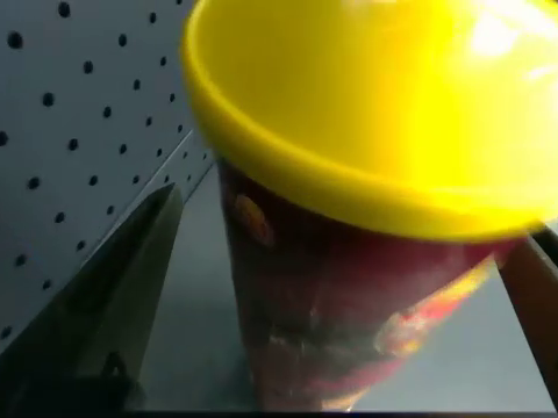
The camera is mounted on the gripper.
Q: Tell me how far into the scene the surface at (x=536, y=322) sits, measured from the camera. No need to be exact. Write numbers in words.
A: Nine centimetres
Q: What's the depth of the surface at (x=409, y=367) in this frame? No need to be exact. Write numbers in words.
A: Twenty-two centimetres
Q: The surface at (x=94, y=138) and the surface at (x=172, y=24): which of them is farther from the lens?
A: The surface at (x=172, y=24)
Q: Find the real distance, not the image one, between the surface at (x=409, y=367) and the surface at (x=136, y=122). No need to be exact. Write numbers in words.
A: Twenty-two centimetres
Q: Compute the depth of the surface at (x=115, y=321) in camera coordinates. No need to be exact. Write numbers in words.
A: Eight centimetres
